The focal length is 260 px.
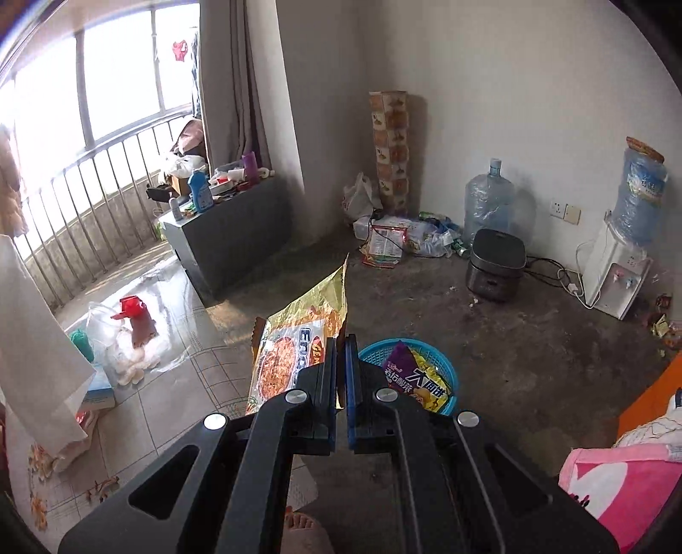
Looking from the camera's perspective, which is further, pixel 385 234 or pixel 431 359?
pixel 385 234

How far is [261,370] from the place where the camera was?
0.17 m

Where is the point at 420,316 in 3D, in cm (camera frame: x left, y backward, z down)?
(-30.9, -95.5, 13.1)

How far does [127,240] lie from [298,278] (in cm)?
185.8

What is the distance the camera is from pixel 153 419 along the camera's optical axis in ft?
0.75

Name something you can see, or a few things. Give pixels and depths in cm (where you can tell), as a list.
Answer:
- dark rice cooker [495, 264]: 84.1 cm
- water bottle [487, 204]
- wrapper [298, 340]: 15.0 cm
- blue basket [452, 374]: 51.5 cm
- water dispenser [617, 272]

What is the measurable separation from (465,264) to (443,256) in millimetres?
122

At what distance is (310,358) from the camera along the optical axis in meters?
0.14

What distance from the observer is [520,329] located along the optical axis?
0.82 m

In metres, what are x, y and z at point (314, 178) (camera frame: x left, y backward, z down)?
(0.130, -1.328, -0.552)

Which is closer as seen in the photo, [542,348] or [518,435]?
[518,435]

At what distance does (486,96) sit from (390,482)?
160.1 cm

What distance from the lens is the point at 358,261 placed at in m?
1.28

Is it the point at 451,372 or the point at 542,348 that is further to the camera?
the point at 542,348

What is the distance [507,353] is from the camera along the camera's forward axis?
2.461ft

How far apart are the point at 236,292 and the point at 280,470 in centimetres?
125.4

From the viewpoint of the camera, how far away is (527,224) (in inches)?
44.46

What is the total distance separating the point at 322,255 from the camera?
4.497 feet
